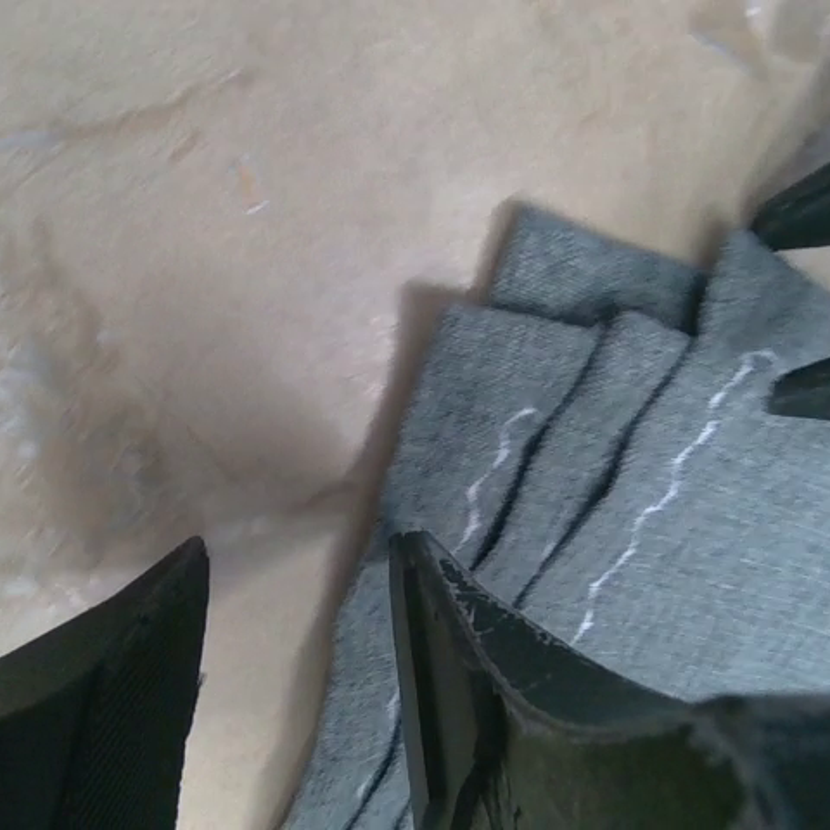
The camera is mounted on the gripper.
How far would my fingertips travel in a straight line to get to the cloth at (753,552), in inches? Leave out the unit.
5.0
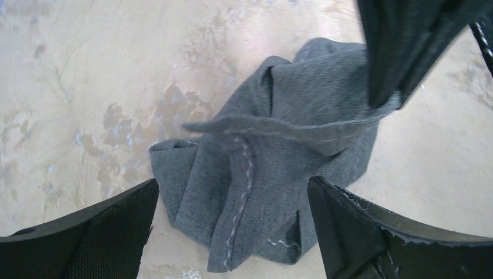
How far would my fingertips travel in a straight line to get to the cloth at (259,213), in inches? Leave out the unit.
3.9
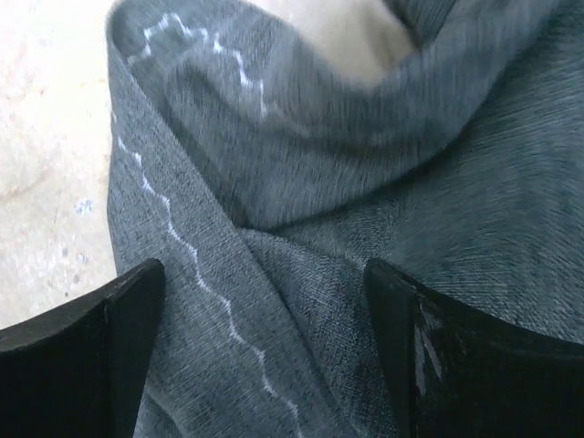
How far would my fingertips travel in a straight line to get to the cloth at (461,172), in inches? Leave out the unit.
3.2
